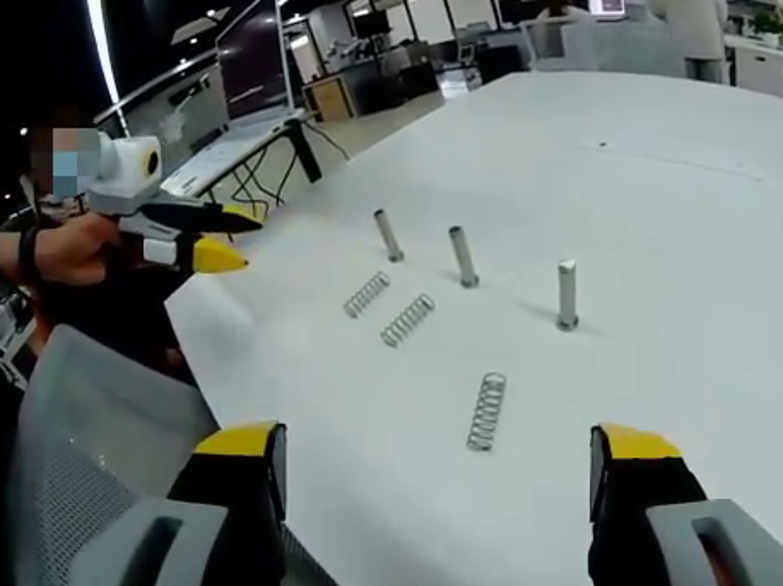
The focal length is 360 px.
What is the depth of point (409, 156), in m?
0.644
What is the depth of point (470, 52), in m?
4.590
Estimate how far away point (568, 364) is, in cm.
23.4
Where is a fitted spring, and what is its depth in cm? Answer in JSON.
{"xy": [419, 310], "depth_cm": 31.8}
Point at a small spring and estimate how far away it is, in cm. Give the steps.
Pixel: (373, 287)
Endpoints: (347, 313), (386, 274)
Size in pixels = √((386 - 347)² + (313 - 274)²) = 55 px
Actual size ≈ 5.6 cm
Distance from the camera = focal length · actual size / size in pixels = 360 · 5.6 / 55 = 36.7 cm
